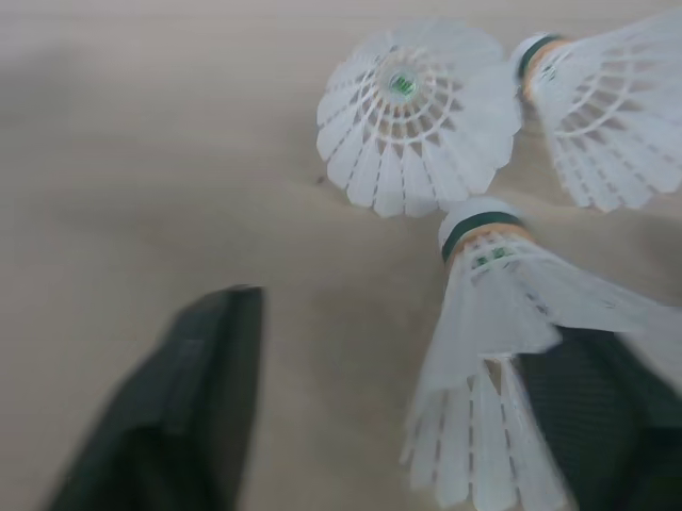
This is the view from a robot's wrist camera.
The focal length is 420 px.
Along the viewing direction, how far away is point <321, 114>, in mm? approximately 151 mm
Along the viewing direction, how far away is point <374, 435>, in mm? approximately 101 mm
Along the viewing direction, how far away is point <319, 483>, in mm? approximately 92 mm
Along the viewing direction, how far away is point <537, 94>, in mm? approximately 144 mm
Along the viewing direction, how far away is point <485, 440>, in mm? approximately 97 mm
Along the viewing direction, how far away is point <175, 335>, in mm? approximately 68 mm
